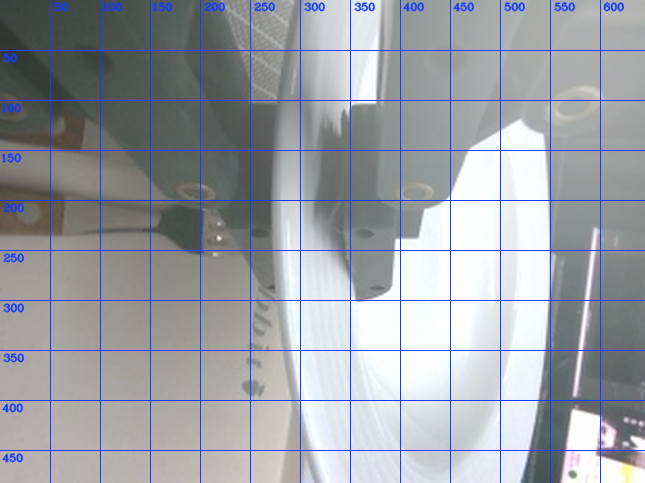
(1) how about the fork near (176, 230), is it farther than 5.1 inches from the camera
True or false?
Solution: true
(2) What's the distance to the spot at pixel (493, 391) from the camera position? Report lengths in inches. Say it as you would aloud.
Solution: seven inches
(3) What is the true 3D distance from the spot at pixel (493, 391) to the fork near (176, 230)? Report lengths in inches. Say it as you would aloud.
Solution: six inches
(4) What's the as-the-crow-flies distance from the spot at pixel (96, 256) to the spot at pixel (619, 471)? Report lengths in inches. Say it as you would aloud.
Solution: seventy-two inches
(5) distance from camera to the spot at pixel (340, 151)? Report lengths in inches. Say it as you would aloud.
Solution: four inches
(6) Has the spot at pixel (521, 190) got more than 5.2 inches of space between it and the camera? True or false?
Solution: true
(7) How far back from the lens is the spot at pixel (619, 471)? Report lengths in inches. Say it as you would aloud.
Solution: fifty-six inches
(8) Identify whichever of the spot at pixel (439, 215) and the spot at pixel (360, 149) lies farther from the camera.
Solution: the spot at pixel (439, 215)
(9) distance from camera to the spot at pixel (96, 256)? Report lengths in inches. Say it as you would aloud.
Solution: six inches
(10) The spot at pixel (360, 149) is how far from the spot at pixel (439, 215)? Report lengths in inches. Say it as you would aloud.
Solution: five inches
